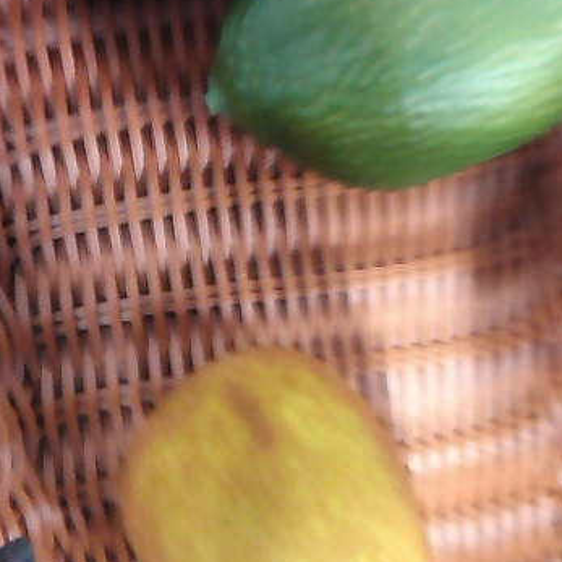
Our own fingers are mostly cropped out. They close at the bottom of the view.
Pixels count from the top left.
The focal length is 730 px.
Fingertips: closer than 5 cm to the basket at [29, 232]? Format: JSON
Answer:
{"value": false}
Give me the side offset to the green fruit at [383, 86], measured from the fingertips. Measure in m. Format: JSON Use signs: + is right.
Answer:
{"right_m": 0.012}
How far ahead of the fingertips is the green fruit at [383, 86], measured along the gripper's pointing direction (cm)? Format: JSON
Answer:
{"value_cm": 4.0}
